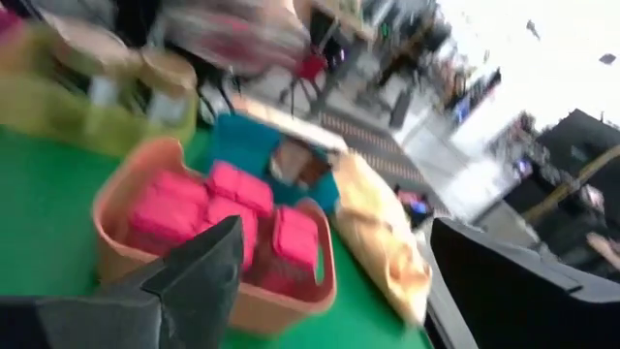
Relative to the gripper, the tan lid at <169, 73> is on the left.
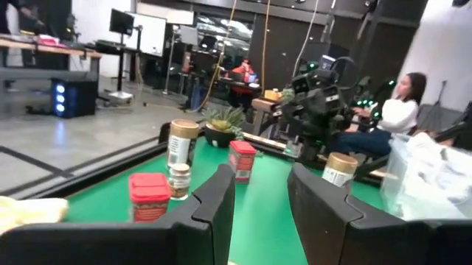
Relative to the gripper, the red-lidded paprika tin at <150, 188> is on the left.
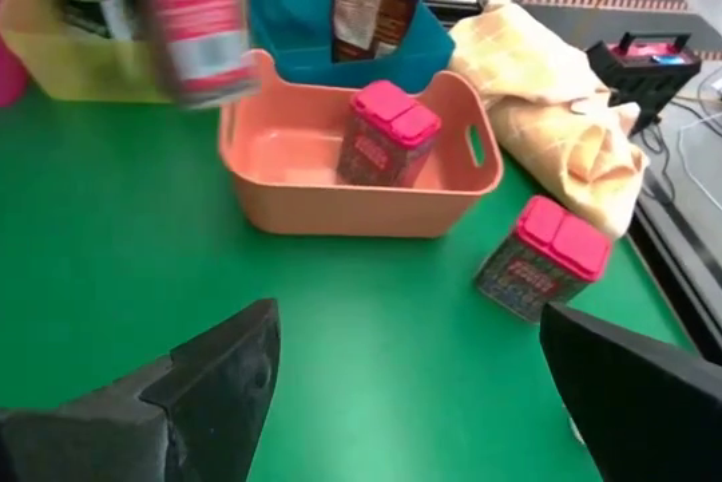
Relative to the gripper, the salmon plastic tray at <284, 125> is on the left.
